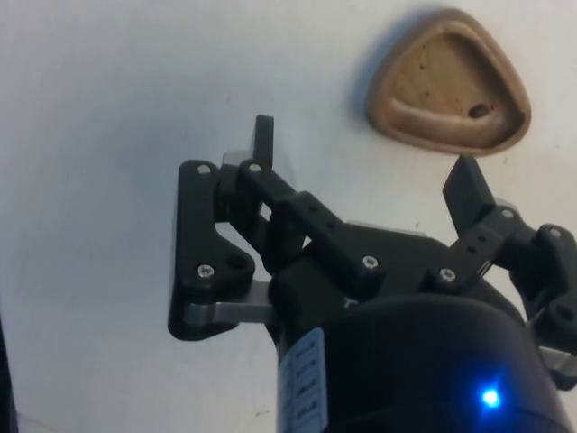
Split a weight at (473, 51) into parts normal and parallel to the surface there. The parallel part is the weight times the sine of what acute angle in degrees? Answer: approximately 37°
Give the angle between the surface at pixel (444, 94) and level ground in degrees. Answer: approximately 2°
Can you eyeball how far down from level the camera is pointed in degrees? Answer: approximately 55°
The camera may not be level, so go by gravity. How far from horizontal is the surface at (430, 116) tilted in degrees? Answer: approximately 20°
